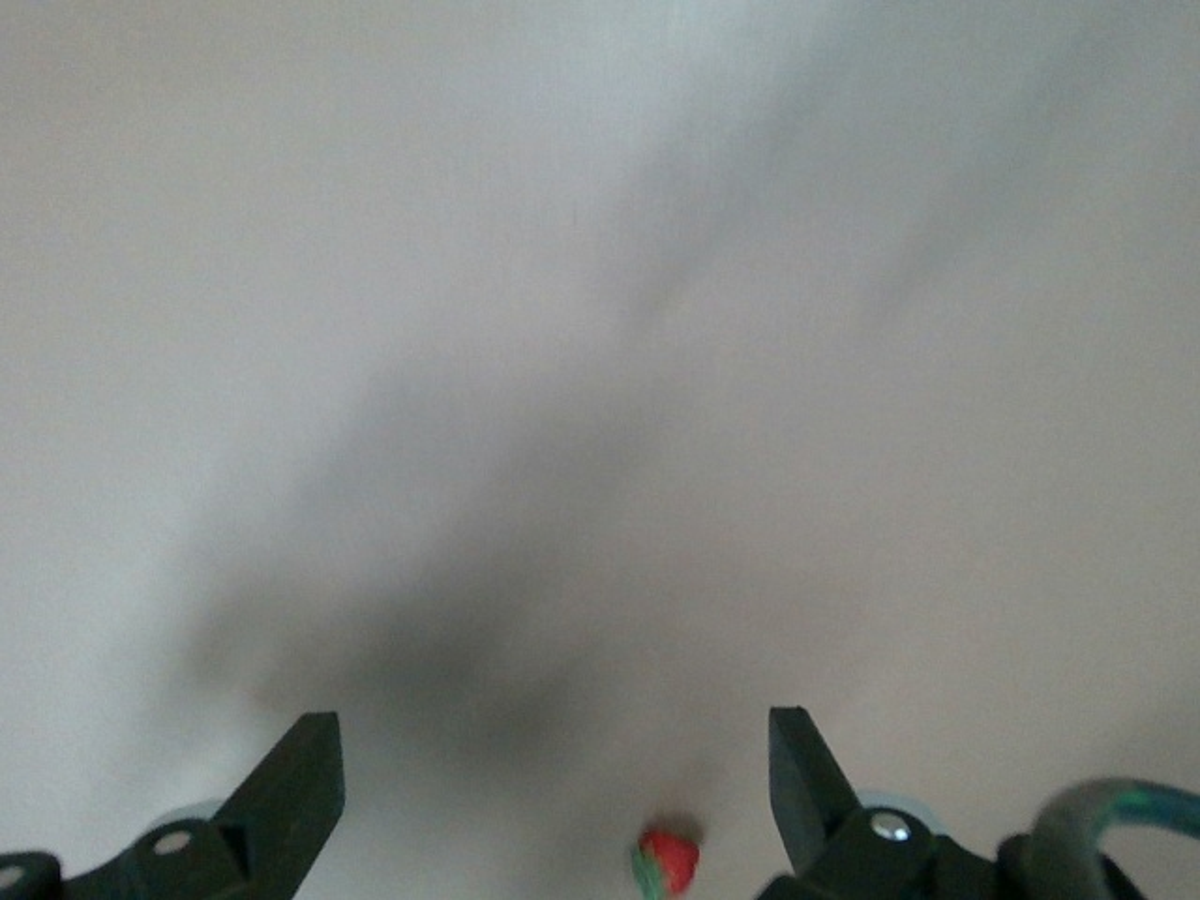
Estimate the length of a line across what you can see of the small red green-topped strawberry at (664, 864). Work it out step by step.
Physical span ≈ 3.4 cm
Edge pixels: (632, 864), (696, 864)
Span in the image = 696 − 632 = 64 px
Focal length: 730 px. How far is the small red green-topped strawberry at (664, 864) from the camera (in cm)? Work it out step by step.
Depth = focal length × physical span ÷ span in the image = 730 × 3.4 ÷ 64 = 38.8 cm
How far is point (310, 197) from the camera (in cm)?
28.5
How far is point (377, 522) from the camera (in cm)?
32.3
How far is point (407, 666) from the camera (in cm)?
34.3
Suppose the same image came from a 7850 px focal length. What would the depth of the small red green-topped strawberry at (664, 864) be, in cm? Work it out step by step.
Depth = focal length × physical span ÷ span in the image = 7850 × 3.4 ÷ 64 = 417.0 cm
